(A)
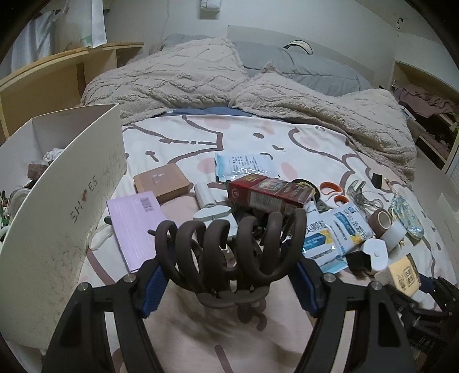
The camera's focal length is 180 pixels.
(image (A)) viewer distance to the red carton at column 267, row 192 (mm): 179
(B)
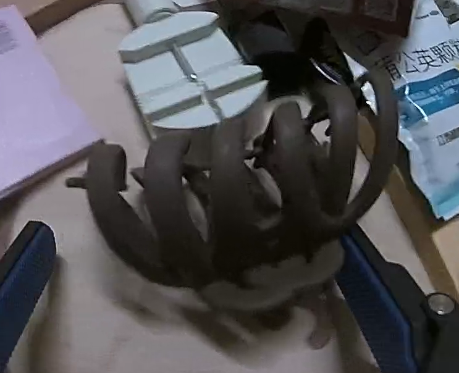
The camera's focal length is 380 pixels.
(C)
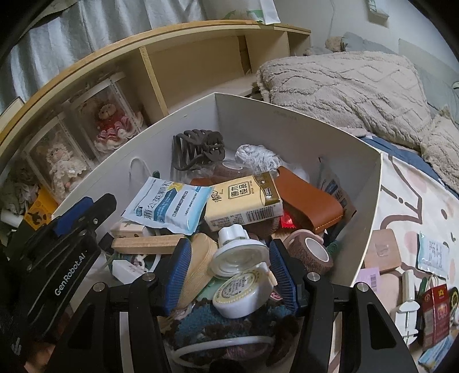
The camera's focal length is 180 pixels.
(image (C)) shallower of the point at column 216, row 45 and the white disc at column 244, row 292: white disc at column 244, row 292
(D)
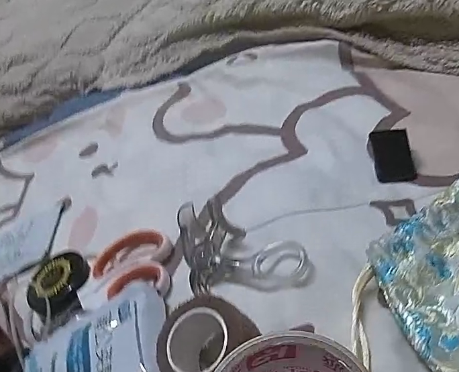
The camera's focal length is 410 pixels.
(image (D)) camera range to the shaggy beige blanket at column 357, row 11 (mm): 340
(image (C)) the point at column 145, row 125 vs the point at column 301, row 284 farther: point at column 145, row 125
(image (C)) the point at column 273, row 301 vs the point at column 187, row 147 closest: point at column 273, row 301
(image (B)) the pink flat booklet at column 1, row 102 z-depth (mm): 132
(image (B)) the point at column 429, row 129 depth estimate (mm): 125
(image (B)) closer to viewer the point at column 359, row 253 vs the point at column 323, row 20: point at column 359, row 253
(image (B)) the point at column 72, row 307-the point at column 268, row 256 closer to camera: point at column 268, row 256
